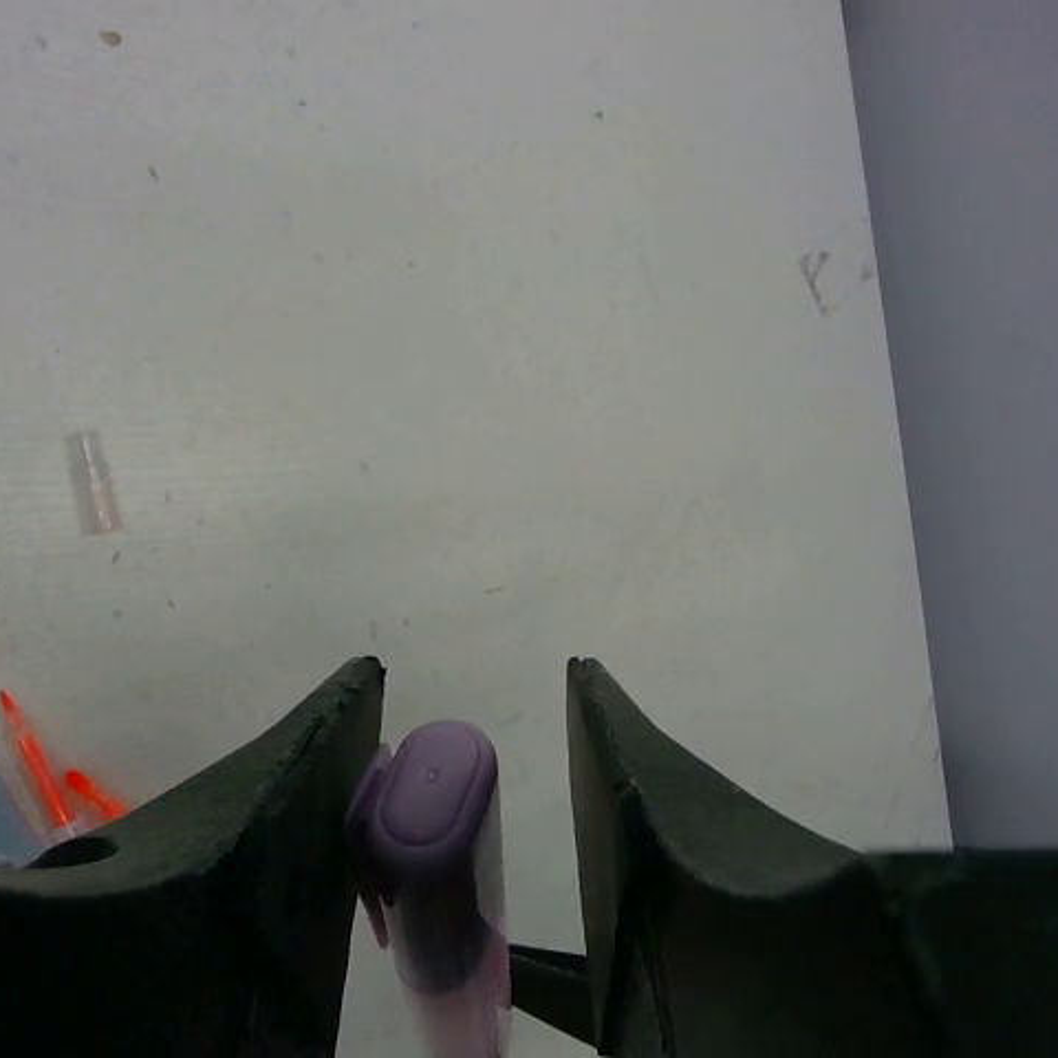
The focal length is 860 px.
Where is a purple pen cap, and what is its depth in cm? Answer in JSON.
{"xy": [422, 821], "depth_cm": 11.8}
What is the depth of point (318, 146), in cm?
34.6
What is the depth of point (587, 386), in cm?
43.4
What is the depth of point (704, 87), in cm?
51.6
